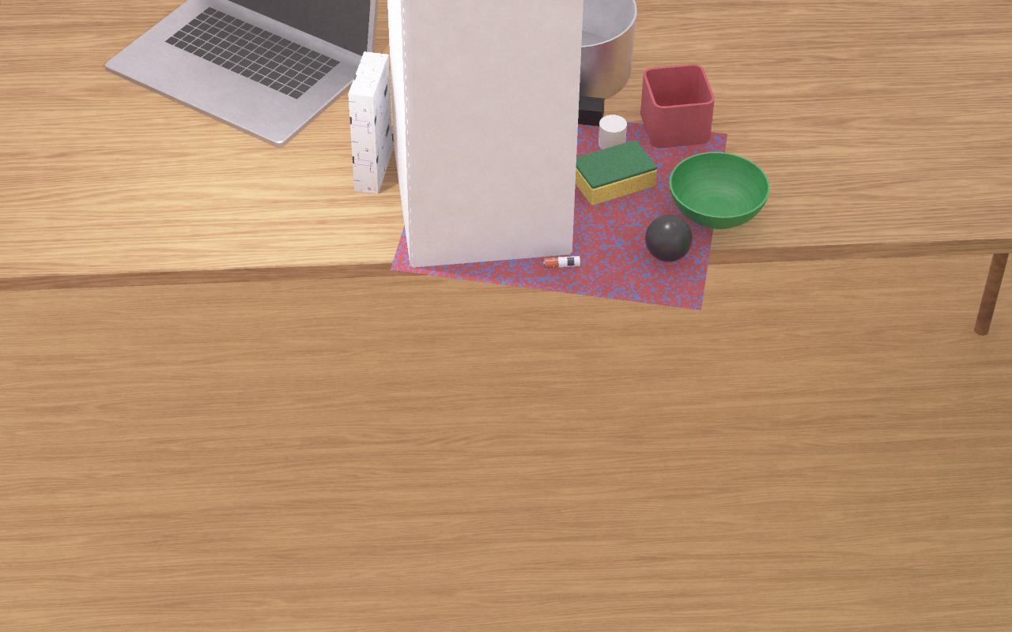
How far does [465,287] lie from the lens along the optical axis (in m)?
3.848

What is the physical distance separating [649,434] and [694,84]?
840mm

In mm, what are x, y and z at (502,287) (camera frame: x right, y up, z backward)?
(-7, 56, -3847)

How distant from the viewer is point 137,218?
110.09 inches

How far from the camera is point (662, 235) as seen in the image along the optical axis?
2695 mm

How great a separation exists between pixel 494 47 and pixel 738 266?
1.522m

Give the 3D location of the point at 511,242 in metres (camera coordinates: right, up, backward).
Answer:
(0.008, 0.104, -2.718)

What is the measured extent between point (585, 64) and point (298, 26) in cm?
48.3

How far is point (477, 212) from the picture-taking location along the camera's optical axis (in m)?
2.669

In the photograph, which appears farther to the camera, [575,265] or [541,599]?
[541,599]

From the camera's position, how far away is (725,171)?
111.78 inches

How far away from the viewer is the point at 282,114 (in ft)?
9.674

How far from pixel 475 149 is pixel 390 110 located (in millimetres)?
298

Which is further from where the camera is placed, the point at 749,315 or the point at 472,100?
the point at 749,315

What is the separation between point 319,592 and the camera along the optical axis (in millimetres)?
3313

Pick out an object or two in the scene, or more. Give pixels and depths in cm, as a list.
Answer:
- ball [668,238]: 269.3 cm
- bowl [719,189]: 284.1 cm

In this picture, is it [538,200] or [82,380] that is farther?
[82,380]

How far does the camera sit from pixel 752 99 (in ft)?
9.849
